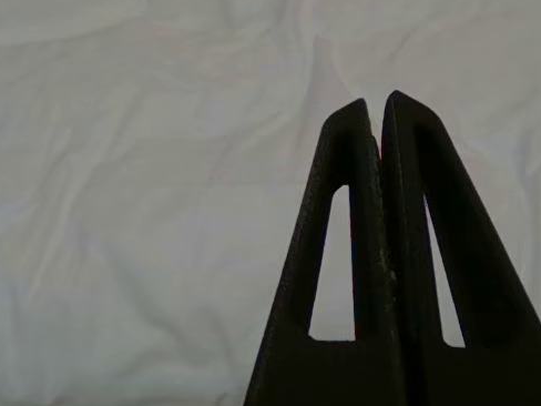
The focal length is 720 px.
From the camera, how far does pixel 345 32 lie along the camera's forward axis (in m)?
0.582

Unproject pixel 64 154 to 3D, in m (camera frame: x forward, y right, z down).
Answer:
(0.498, -0.139, -0.034)

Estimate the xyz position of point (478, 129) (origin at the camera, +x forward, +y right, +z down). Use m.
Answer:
(0.491, 0.146, -0.052)

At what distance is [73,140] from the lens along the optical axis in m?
0.508

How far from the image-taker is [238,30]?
592 mm

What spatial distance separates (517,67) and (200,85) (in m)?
0.243

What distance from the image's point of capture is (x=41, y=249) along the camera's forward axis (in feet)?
1.465

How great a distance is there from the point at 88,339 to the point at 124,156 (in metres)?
0.132

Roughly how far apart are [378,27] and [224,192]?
220mm

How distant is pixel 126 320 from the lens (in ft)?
1.375

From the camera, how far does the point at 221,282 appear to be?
1.382ft

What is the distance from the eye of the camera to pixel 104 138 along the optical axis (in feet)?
1.666

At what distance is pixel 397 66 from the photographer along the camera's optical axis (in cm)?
54.7

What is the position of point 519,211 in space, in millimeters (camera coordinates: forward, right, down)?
(442, 156, 5)

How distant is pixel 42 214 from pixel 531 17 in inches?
16.40

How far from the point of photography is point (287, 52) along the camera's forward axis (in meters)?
0.566

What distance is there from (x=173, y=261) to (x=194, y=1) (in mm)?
288
